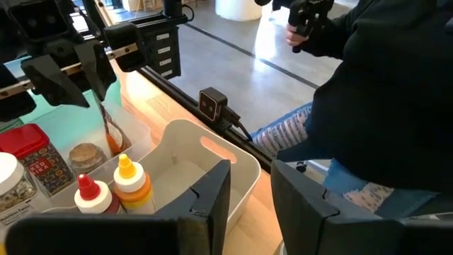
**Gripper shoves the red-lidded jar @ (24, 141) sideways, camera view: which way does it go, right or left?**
left

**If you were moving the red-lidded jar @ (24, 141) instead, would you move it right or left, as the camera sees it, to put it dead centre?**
right

